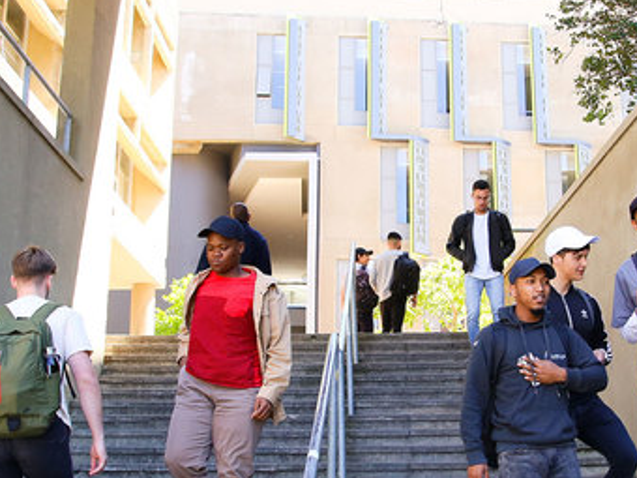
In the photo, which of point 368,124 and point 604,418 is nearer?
point 604,418

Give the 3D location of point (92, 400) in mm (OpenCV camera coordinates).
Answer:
(-942, 682, 4092)

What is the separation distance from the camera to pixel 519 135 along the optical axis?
28.7 meters

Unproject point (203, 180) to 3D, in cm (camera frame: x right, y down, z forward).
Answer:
(-335, -169, 2890)

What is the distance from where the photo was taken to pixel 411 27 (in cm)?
2943

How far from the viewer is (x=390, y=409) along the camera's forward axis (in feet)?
24.5

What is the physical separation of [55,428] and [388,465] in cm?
276

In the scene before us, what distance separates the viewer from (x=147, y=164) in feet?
62.4

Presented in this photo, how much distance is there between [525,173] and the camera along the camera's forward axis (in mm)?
28335

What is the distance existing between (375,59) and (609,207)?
72.9 ft

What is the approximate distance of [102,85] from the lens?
1058cm

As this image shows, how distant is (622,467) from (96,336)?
665 cm

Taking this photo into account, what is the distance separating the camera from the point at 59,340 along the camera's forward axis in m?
4.18

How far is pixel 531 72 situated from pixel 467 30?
7.61 ft

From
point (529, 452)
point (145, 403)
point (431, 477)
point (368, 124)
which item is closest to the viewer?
point (529, 452)

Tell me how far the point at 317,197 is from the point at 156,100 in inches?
302

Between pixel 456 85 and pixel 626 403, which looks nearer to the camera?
pixel 626 403

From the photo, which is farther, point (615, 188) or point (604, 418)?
point (615, 188)

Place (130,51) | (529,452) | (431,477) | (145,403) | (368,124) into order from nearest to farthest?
(529,452)
(431,477)
(145,403)
(130,51)
(368,124)

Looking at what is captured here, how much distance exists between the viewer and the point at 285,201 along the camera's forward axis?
30.5m

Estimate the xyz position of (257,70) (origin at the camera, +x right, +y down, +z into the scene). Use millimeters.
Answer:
(-1721, -4901, 28594)

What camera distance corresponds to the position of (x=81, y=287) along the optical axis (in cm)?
980

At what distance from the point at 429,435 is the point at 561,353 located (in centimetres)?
298
